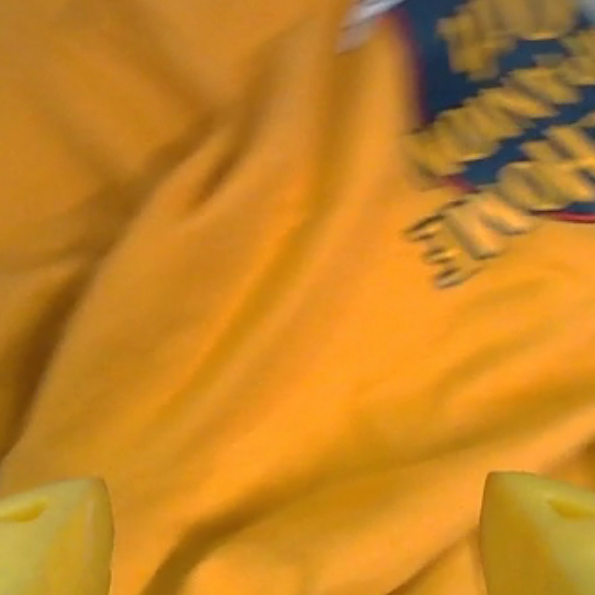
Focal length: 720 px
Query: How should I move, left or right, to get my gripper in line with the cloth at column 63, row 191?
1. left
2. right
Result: 1.
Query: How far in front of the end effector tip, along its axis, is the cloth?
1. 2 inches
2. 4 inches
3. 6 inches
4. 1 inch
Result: 3.
